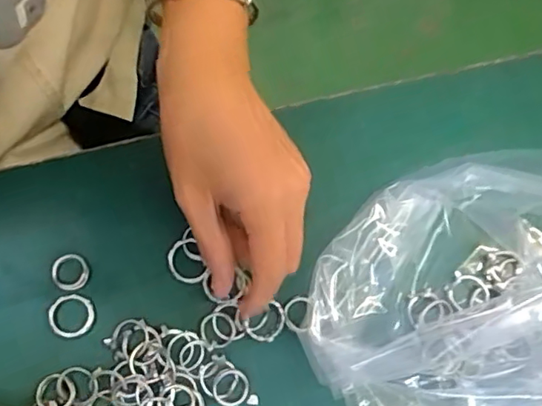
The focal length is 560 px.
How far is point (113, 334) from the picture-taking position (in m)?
0.305

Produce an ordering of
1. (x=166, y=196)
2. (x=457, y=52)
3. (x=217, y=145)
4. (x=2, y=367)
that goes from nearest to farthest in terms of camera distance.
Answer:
(x=217, y=145) < (x=2, y=367) < (x=166, y=196) < (x=457, y=52)

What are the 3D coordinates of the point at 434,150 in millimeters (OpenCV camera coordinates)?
(102, -32, 348)

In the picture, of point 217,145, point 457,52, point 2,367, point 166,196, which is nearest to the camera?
point 217,145

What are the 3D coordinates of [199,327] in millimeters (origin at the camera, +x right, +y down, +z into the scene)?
(-40, 70, 310)

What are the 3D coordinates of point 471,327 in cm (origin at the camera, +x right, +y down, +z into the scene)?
(11.5, 7.1, 31.8)

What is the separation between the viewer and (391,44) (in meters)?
1.155

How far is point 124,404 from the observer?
0.295 m

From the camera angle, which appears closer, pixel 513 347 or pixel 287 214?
pixel 287 214

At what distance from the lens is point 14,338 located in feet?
0.981

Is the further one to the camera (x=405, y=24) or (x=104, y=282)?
(x=405, y=24)

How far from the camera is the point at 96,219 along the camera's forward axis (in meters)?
0.329

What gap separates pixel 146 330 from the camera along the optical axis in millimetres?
303

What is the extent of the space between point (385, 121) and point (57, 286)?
0.218 metres

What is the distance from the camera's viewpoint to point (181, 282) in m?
0.318

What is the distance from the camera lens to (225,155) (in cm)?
26.0

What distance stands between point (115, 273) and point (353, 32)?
970 mm

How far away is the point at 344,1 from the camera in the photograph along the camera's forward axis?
118.5 cm

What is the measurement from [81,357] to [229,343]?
0.081 meters

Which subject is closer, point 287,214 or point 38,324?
point 287,214

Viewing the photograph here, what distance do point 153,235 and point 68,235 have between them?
0.049 m

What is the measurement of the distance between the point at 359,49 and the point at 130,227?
93.1cm

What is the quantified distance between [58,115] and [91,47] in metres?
0.050
